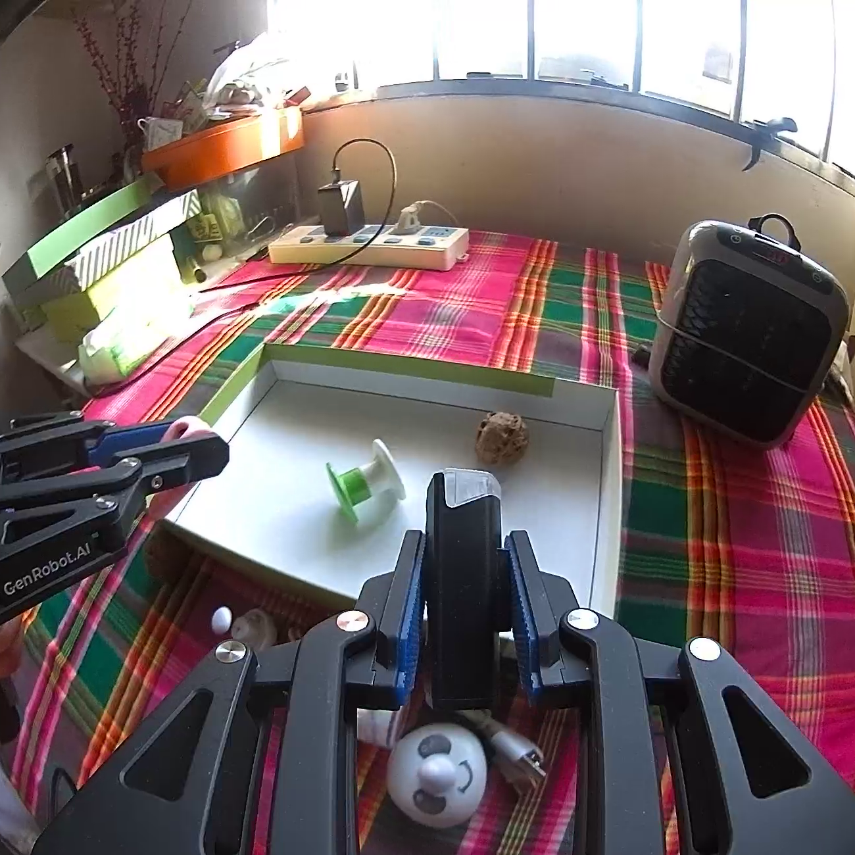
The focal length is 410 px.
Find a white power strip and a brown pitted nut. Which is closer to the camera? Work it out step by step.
White power strip: at (437, 247), depth ≈ 38.5 cm
Brown pitted nut: at (502, 437), depth ≈ 20.8 cm
Compare the depths: 20.8 < 38.5
Answer: brown pitted nut
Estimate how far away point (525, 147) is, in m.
0.435
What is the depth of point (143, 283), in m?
0.369
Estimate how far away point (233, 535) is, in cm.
19.6
